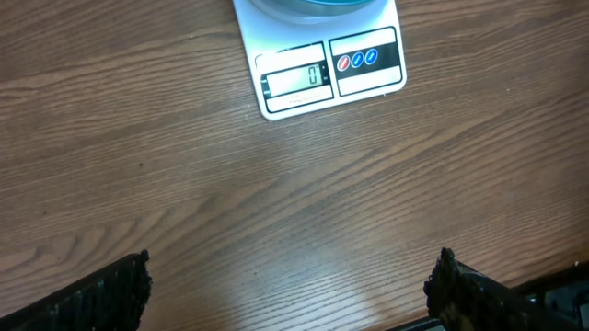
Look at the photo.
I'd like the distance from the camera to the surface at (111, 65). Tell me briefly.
The depth at the surface at (111, 65) is 0.291 meters.
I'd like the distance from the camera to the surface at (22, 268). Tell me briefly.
The depth at the surface at (22, 268) is 0.299 meters.
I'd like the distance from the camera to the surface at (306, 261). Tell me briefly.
The depth at the surface at (306, 261) is 0.327 meters.
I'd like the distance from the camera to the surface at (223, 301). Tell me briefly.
The depth at the surface at (223, 301) is 0.322 meters.
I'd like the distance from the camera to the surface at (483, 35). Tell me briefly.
The depth at the surface at (483, 35) is 0.324 meters.
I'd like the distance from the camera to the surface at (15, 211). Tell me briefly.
The depth at the surface at (15, 211) is 0.294 meters.
